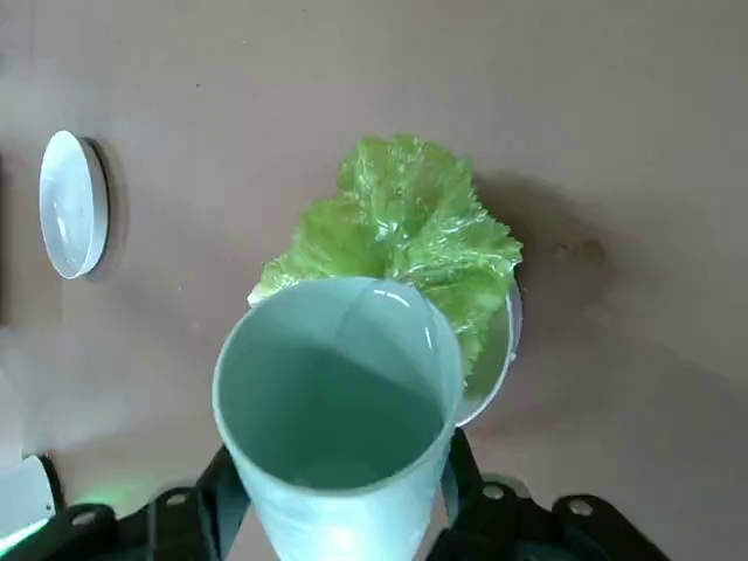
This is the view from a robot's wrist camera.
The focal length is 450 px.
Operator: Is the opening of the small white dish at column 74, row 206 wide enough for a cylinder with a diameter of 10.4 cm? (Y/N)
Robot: Y.
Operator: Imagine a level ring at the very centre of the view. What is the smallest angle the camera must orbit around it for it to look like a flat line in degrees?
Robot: 52
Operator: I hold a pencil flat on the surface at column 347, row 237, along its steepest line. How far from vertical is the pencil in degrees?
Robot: 45
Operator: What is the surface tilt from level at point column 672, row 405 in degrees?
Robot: 0
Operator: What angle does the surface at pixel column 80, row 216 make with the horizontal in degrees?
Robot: 2
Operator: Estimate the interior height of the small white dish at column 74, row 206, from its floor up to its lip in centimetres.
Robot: 1.6
